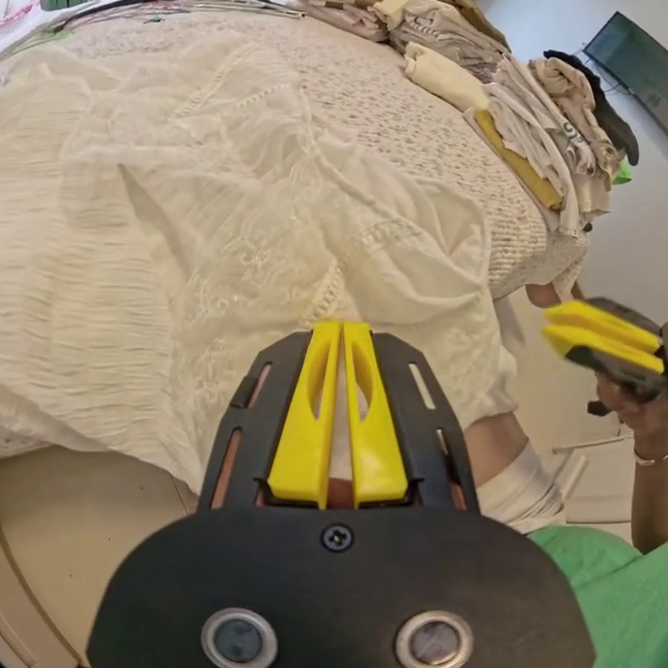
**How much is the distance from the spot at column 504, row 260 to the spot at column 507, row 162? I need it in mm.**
266 mm

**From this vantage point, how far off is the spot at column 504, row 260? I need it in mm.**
362 mm

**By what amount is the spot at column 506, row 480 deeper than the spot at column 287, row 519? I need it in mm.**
177 mm

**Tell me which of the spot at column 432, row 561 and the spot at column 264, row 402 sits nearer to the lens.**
the spot at column 432, row 561

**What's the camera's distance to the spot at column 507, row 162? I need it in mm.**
428 mm

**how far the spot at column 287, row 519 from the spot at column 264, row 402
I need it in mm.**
39 mm

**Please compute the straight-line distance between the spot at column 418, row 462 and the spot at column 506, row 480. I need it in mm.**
253 mm

